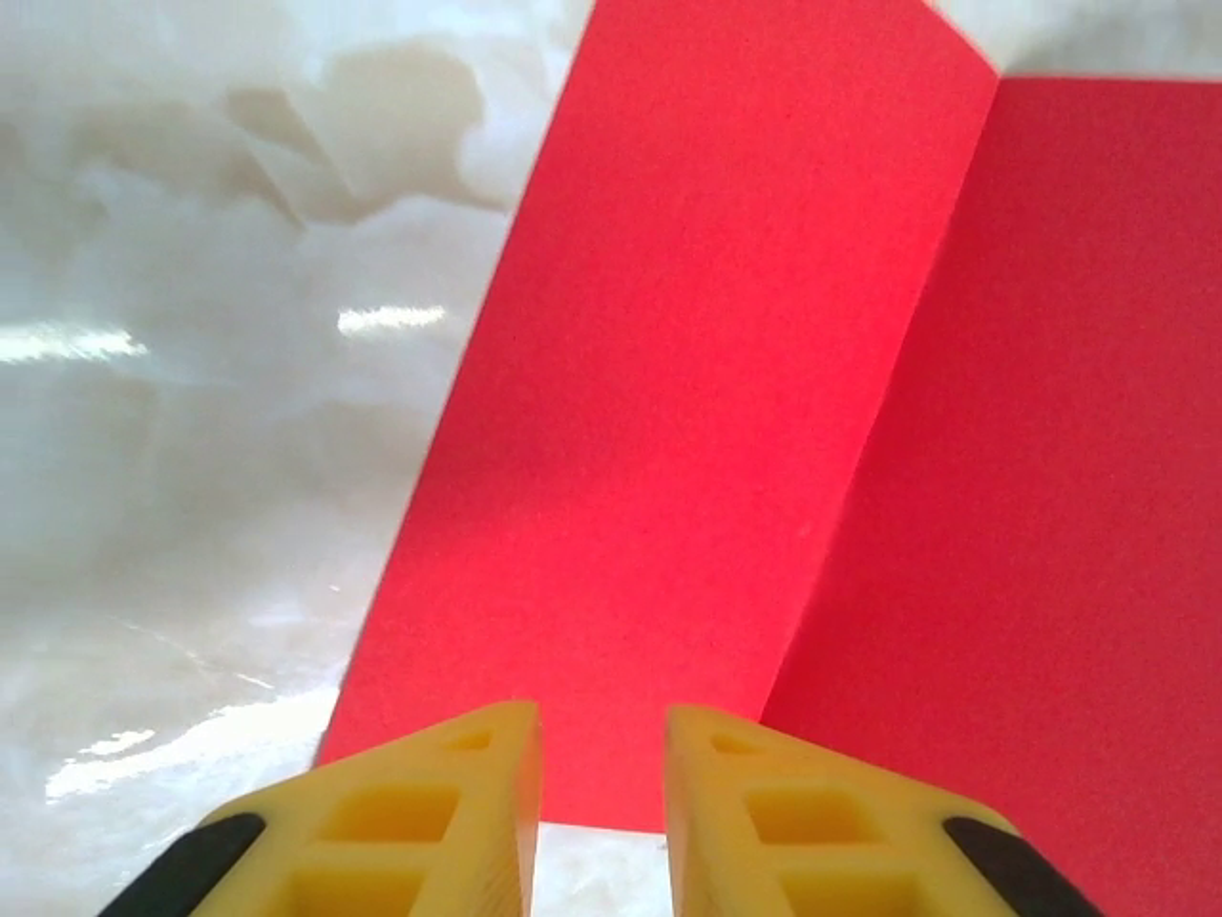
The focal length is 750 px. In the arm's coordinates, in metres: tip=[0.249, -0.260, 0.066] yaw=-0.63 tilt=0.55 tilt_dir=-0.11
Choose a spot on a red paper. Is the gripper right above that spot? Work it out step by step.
Red paper: at (736, 211)
Going straight down, the gripper lands at: (467, 596)
Error right in the image ≈ 0.057 m
Error up in the image ≈ 0.073 m
Image right, in the arm's axes = (cos(yaw), sin(yaw)) = (cos(-0.63), sin(-0.63)) = (0.808, -0.589)
Image up, in the arm's axes = (-sin(yaw), cos(yaw)) = (0.589, 0.808)
Move = error right * image right + error up * image up = 0.057 * (0.808, -0.589) + 0.073 * (0.589, 0.808) = (0.089, 0.025) m
Goal = tip + move = (0.249, -0.260) + (0.089, 0.025) = (0.338, -0.235) m
Distance to move = sqrt(0.089^2 + 0.025^2) = 0.092 m
Lined up (within 0.02 m)? 0.092 >= 0.02, so no
